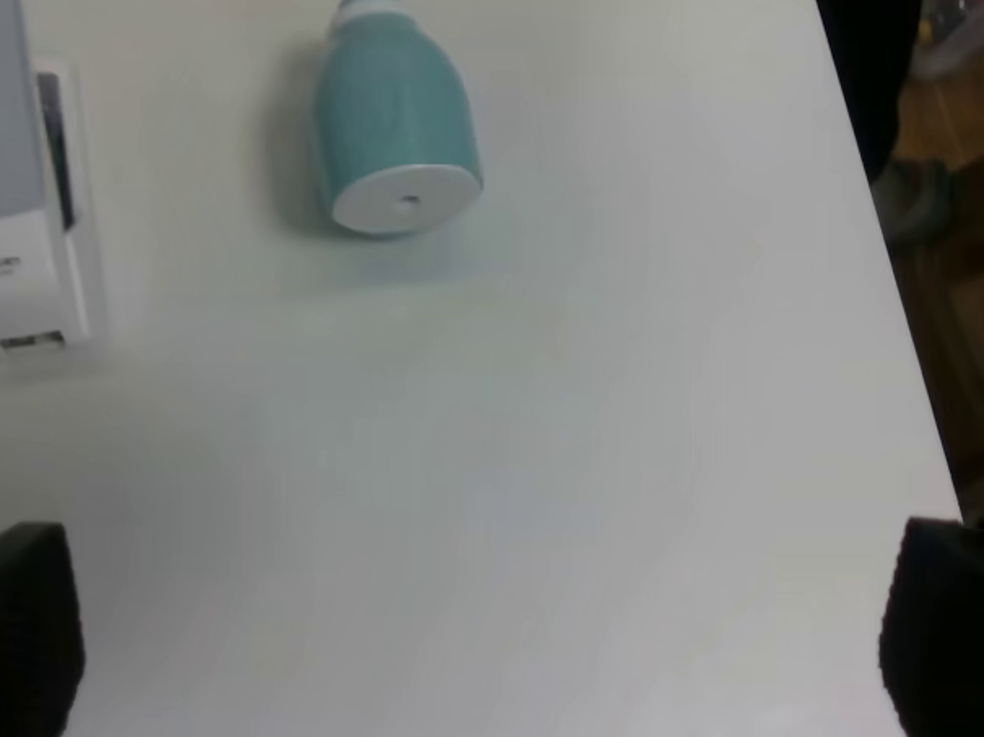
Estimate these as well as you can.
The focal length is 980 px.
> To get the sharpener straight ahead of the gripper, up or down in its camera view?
Up
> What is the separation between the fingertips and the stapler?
0.304 m
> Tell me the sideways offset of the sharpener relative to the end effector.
0.028 m to the left
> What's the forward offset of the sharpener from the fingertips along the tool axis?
0.256 m
